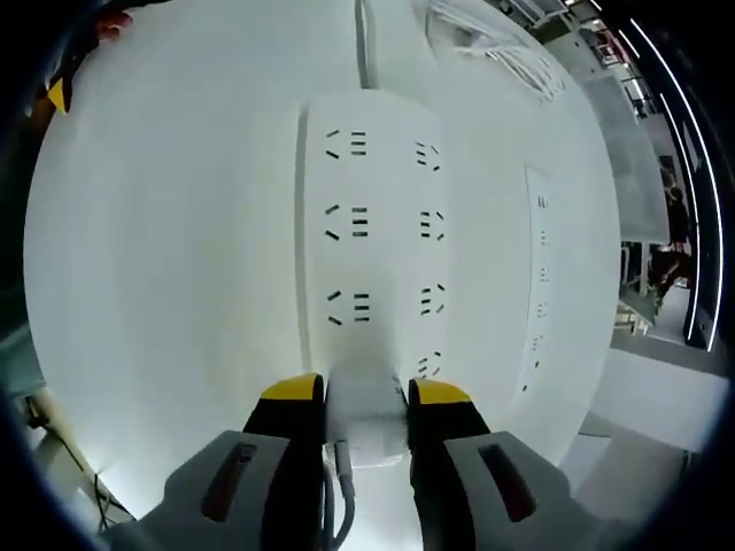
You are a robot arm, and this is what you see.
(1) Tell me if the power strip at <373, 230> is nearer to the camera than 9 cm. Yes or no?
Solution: no
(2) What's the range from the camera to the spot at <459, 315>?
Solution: That's 19.4 cm.
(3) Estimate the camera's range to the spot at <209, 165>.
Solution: 12.3 cm.
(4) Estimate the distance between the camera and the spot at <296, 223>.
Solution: It's 14.7 cm away.
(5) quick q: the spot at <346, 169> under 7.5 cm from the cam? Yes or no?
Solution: no
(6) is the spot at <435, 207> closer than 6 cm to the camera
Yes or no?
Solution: no
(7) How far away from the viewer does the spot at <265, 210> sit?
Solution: Looks like 14.0 cm.
